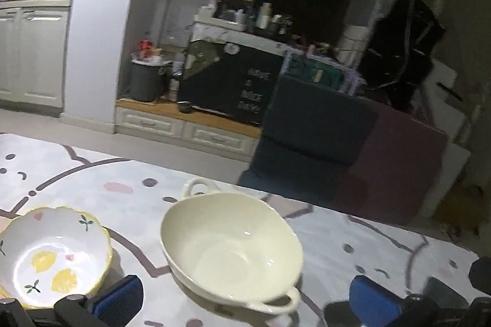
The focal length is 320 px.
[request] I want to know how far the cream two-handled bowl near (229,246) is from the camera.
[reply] roughly 43.2 centimetres
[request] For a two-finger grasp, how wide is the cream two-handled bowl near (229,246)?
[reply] roughly 17.4 centimetres
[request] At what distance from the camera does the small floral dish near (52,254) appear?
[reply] roughly 32.7 centimetres
